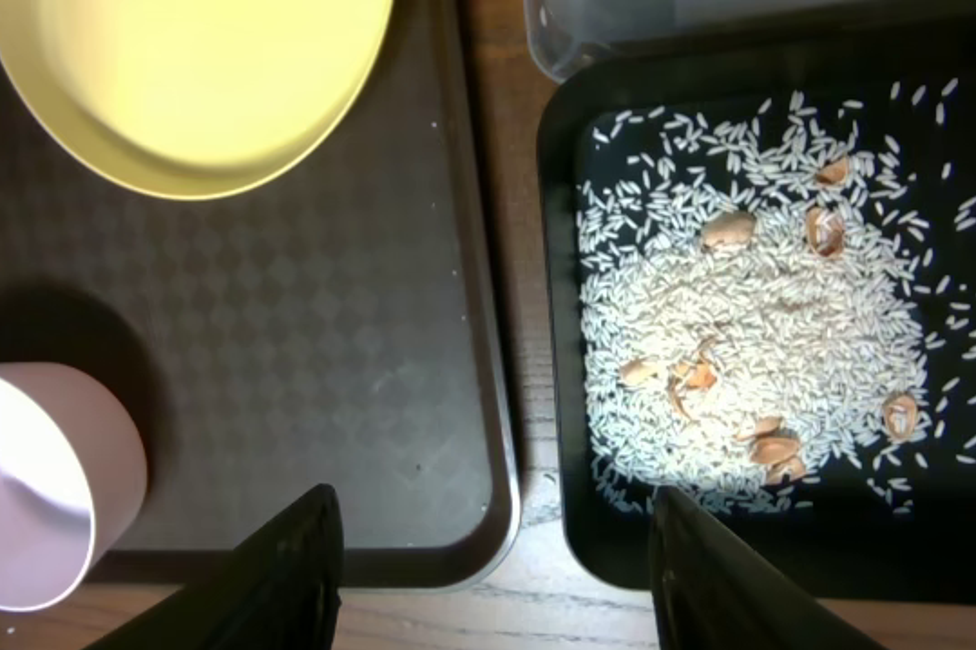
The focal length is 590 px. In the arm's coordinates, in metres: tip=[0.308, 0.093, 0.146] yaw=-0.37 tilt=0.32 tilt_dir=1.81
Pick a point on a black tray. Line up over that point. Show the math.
Black tray: pixel (975, 553)
Where the gripper would land: (553, 367)
Gap right in the picture ≈ 0.162 m
Gap up in the picture ≈ -0.074 m
Picture right, in the arm's axes = (cos(yaw), sin(yaw)) = (cos(-0.37), sin(-0.37)) = (0.932, -0.362)
Picture up, in the arm's axes = (-sin(yaw), cos(yaw)) = (0.362, 0.932)
Move = gap right × picture right + gap up × picture up = 0.162 × (0.932, -0.362) + (-0.074) × (0.362, 0.932) = (0.124, -0.128) m
Target = tip + move = (0.308, 0.093) + (0.124, -0.128) = (0.432, -0.035) m
Length of the move = √(0.124² + (-0.128)²) = 0.178 m
Already lined up (within 0.02 m)? 0.178 ≥ 0.02, so no
